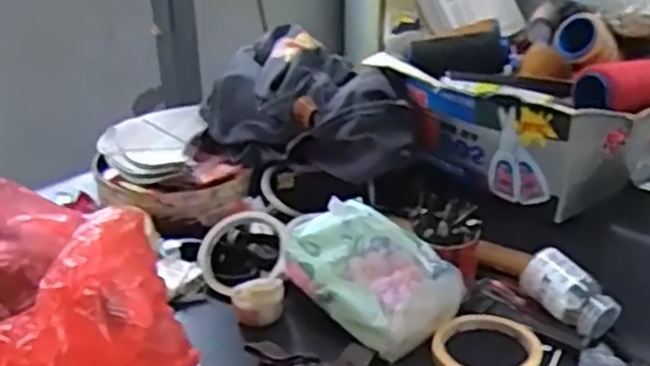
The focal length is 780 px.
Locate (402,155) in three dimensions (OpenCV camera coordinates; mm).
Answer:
(79, -26, 794)

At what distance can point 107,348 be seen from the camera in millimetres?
473

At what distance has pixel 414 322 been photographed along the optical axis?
0.651 meters

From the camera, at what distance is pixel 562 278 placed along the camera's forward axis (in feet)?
2.247

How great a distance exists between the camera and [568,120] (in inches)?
27.51

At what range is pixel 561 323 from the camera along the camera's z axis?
692mm

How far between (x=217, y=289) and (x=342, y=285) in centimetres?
15.6

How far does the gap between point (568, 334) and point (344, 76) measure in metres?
0.392

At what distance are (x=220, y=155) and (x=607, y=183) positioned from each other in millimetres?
437

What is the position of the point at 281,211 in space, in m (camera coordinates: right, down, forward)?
(-0.045, 0.033, 0.846)

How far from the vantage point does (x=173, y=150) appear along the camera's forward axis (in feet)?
2.951

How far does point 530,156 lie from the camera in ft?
2.379

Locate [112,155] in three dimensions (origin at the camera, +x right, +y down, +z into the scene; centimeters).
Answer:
(-23.4, -2.7, 88.9)

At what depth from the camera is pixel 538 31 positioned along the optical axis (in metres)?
0.881

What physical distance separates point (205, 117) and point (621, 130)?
18.56 inches

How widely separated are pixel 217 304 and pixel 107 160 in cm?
23.8

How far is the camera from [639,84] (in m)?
0.705
